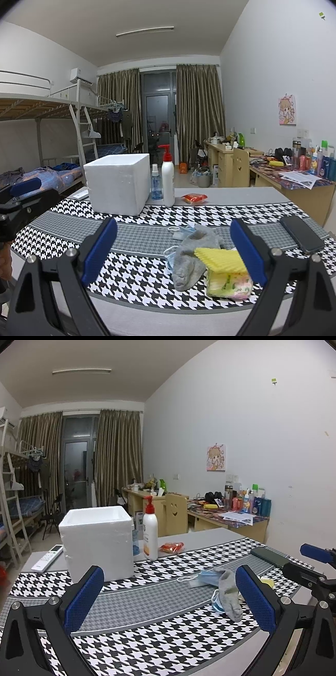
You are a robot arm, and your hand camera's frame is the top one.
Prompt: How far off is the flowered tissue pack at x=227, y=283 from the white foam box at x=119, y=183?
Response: 366 millimeters

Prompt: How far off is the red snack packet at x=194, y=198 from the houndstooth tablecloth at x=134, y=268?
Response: 318 millimeters

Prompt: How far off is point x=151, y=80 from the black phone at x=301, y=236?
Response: 4441 millimeters

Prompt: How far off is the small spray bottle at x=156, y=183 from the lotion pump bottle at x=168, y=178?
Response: 88 millimeters

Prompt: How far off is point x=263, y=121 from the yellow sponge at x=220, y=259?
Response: 2090 millimeters

